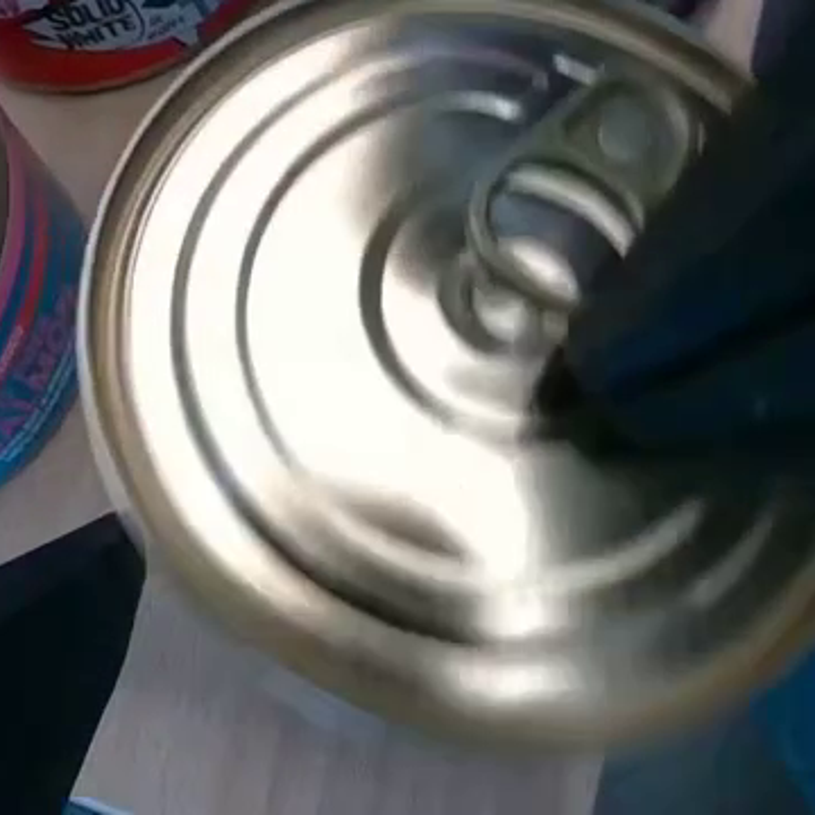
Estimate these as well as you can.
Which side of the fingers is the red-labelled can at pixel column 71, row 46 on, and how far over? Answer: To line the gripper up with the red-labelled can at pixel column 71, row 46, it needs to move 6.1 centimeters to the left.
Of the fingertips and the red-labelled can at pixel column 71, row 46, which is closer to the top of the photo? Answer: The red-labelled can at pixel column 71, row 46 is nearer the top of the photo than the fingertips.
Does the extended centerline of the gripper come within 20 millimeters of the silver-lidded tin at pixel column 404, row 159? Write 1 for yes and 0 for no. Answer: 0
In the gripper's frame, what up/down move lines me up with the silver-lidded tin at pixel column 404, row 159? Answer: The TCP, moving up or down in the gripper's frame to center on the silver-lidded tin at pixel column 404, row 159, needs to go 5.4 centimeters up.
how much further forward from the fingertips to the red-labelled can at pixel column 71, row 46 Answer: Looking down the gripper's axis, the fingertips are behind the red-labelled can at pixel column 71, row 46 by 4.7 centimeters.
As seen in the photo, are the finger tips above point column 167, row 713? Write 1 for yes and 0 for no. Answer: 1.
